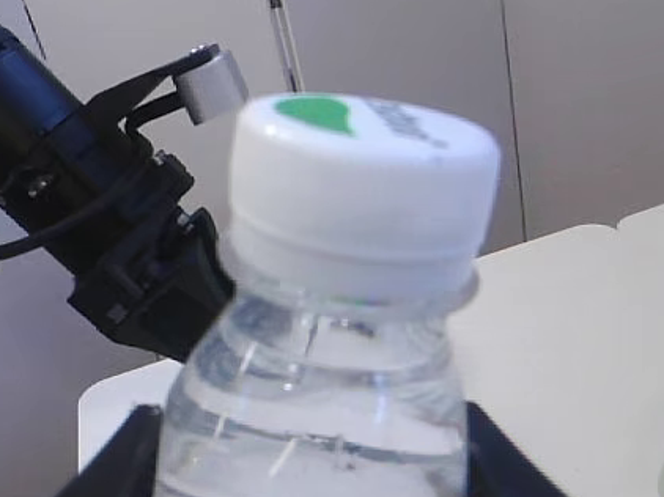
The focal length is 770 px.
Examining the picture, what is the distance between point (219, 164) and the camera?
1340 mm

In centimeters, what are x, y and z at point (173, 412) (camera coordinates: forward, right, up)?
(10.4, -2.1, -2.2)

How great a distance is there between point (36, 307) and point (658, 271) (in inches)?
38.31

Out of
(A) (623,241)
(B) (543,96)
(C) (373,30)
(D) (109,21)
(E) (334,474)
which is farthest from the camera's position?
(B) (543,96)

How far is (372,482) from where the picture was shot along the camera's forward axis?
95 mm

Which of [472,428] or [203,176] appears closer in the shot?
[472,428]

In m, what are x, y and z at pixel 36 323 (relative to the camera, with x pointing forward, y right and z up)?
(1.309, -0.505, -0.128)

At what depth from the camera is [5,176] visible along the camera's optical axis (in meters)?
0.370

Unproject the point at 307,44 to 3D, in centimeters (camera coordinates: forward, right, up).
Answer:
(129.4, -4.1, 34.0)

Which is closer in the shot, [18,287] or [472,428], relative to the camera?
[472,428]

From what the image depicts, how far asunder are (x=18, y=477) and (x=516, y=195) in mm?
1105

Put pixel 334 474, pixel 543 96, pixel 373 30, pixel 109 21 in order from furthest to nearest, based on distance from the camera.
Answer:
pixel 543 96 → pixel 373 30 → pixel 109 21 → pixel 334 474

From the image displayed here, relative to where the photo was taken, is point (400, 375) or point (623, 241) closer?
point (400, 375)

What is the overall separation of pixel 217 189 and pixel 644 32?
0.856m

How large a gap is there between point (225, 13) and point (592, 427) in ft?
2.946

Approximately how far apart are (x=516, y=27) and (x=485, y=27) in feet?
0.197

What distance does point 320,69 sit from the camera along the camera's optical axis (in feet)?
4.325

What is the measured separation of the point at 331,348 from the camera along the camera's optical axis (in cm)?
9.6

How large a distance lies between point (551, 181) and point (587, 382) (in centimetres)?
96.9

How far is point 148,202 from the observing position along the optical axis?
1.236 feet

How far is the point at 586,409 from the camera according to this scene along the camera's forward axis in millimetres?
639

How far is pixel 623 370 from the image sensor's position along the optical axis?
67.1 centimetres

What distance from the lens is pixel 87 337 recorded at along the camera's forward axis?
4.418ft
